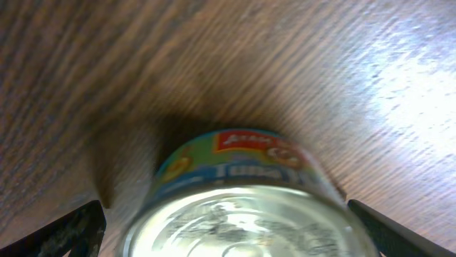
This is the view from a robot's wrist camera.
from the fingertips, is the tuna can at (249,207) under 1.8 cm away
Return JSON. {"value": false}
